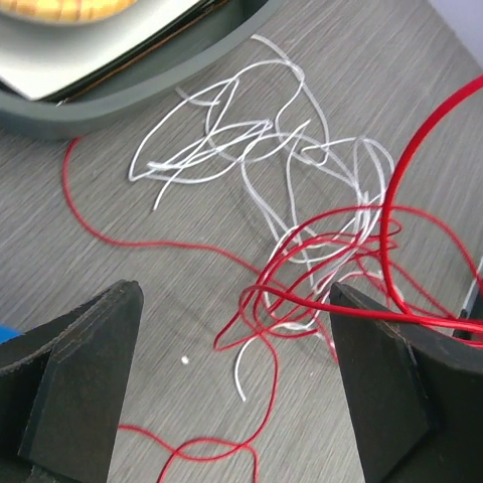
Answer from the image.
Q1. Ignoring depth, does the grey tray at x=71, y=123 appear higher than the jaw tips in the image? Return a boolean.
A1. true

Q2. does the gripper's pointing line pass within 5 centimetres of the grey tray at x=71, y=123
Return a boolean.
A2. false

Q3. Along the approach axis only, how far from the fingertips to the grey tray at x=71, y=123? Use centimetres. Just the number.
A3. 9.2

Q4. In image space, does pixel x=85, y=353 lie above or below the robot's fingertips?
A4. below

